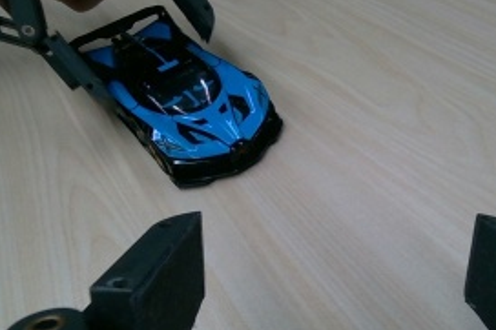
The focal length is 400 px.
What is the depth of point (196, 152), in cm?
19.1
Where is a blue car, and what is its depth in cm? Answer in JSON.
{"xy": [194, 104], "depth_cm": 20.5}
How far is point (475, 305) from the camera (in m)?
0.10
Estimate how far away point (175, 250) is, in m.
0.08
